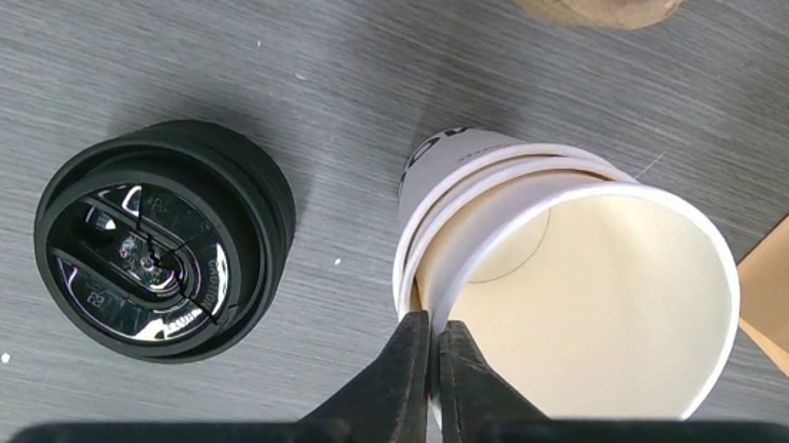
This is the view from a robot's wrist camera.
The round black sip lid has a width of 8.8 centimetres.
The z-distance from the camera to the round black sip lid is 19.6 centimetres.
